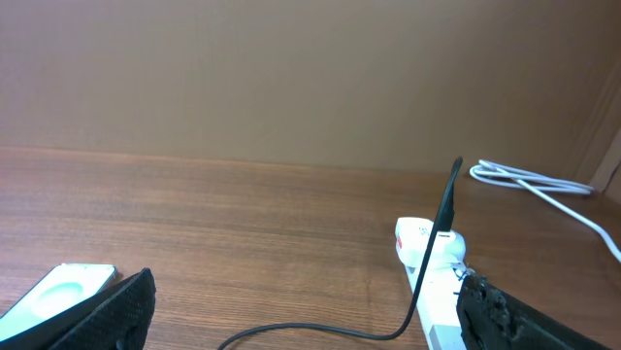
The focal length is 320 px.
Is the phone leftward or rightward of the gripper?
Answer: left
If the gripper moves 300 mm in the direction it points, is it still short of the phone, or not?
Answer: no
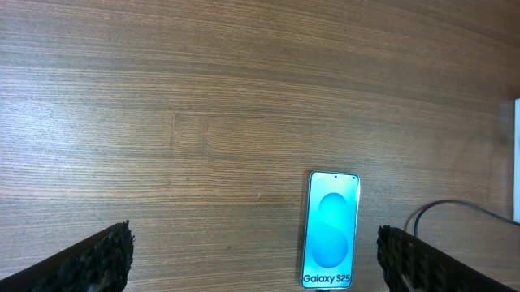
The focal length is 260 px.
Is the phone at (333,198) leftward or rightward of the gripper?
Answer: right
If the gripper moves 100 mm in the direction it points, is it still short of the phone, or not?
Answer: yes
